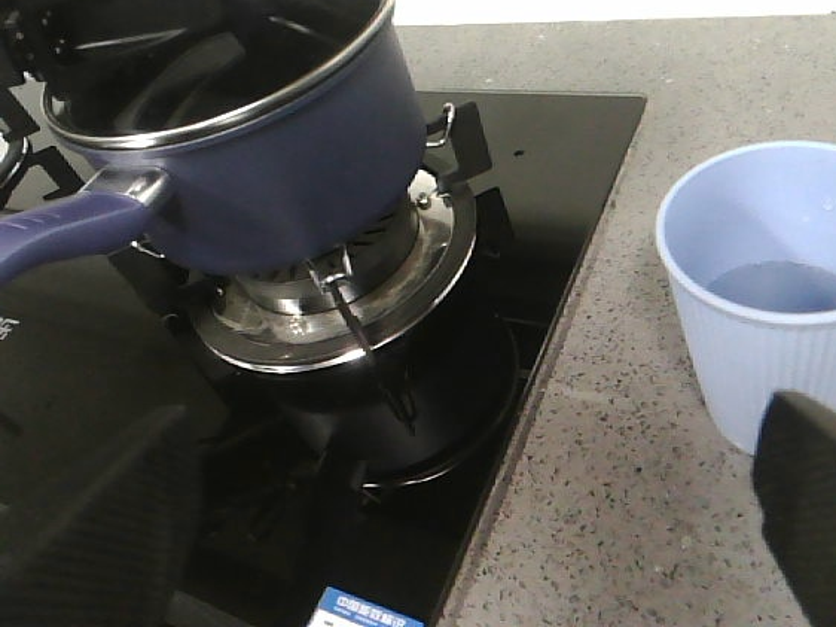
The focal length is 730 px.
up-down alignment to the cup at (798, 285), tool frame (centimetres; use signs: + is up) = -4.2
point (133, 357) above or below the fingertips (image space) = above
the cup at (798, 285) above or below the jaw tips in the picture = above
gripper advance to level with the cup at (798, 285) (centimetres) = 16.5
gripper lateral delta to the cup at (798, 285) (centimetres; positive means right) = +12.6
